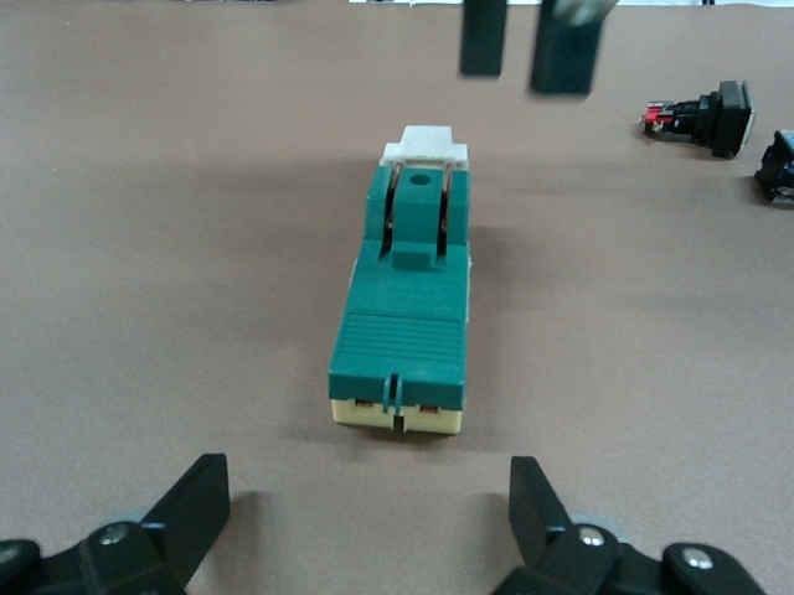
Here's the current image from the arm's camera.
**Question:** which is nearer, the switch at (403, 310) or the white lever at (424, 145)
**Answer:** the switch

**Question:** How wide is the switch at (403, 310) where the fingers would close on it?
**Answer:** 4.3 cm

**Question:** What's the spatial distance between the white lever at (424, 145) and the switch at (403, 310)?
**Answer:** 8.9 cm

